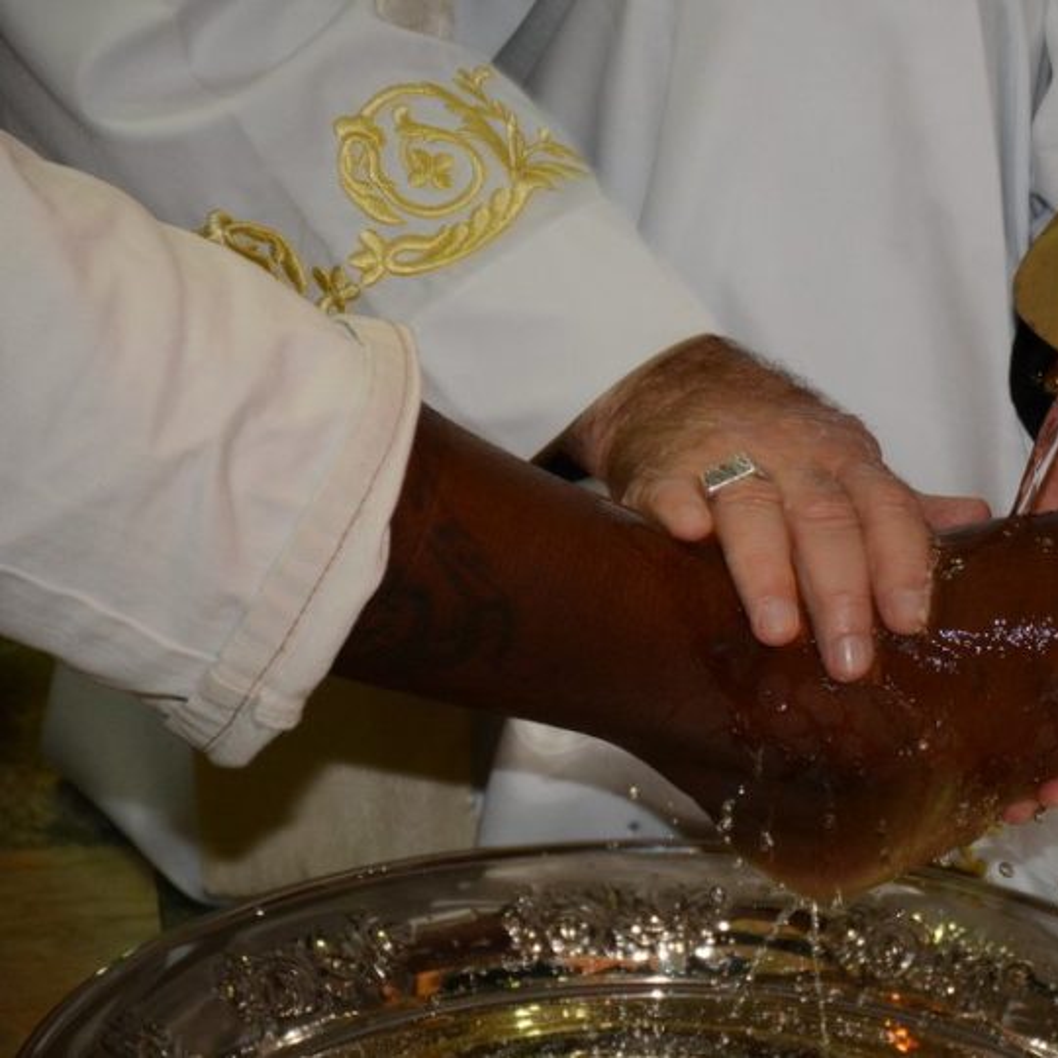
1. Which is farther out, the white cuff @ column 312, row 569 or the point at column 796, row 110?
The point at column 796, row 110.
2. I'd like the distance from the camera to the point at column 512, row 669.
1.55 m.
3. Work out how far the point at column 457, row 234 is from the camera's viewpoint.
1.77 m.
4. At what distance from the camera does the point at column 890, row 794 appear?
1.61 m.
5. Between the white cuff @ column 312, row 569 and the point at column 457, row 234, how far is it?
0.34 m.
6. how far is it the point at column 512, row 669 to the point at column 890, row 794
0.17 m.
